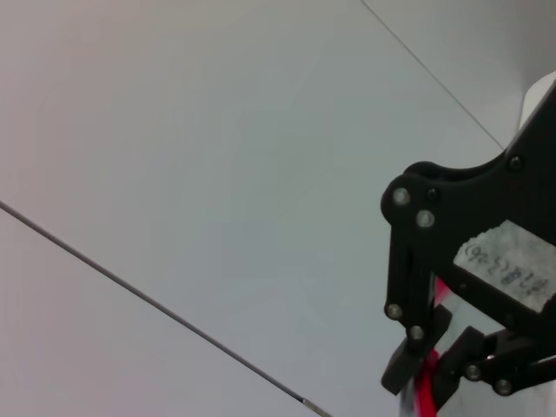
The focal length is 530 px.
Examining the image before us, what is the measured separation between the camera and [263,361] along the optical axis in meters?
0.390

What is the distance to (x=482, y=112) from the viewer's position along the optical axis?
653 mm

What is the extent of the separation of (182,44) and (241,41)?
59mm

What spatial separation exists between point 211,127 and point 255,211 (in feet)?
0.245

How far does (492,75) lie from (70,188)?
1.846ft

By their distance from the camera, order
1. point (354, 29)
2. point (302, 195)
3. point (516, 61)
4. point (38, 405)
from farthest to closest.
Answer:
point (516, 61), point (354, 29), point (302, 195), point (38, 405)

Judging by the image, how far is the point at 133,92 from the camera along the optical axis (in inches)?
15.04

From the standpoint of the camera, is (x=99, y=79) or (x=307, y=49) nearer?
(x=99, y=79)

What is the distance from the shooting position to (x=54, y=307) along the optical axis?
1.049ft

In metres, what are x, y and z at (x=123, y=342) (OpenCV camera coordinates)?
(-0.094, 0.084, 0.337)

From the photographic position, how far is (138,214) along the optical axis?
0.363 metres

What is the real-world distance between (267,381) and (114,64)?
0.253 metres

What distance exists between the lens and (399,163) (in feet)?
1.743

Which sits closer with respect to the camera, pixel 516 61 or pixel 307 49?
pixel 307 49

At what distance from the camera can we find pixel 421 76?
0.593 meters

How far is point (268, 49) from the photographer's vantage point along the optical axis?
46.8cm

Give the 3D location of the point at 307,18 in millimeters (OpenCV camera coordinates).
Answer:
(33, -184, 509)
